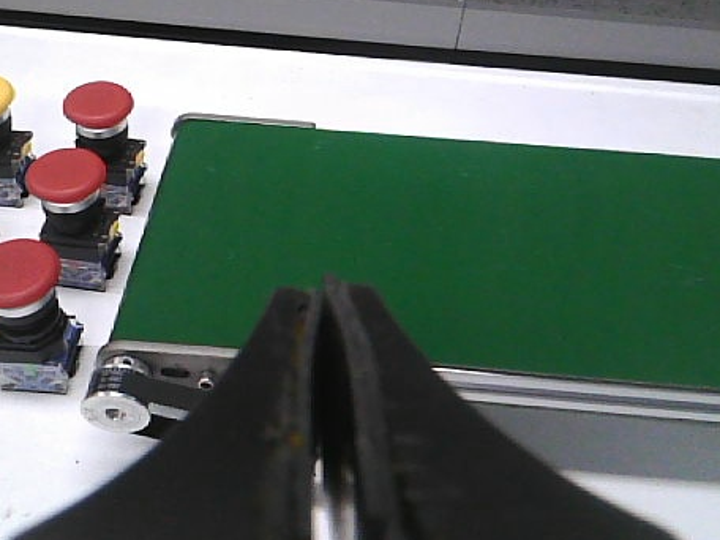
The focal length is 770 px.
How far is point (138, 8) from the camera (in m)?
0.606
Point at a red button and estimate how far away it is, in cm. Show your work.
Location: (100, 103)
Endpoints: (63, 105), (133, 105)
Apparent size = 133 - 63 = 70 px
Actual size: about 3.8 cm
Depth = focal length * actual size / apparent size = 770 * 3.8 / 70 = 41.8 cm
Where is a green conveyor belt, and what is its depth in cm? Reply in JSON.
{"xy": [553, 261], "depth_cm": 36.6}
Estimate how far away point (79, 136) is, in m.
0.434
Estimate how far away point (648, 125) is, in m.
0.558
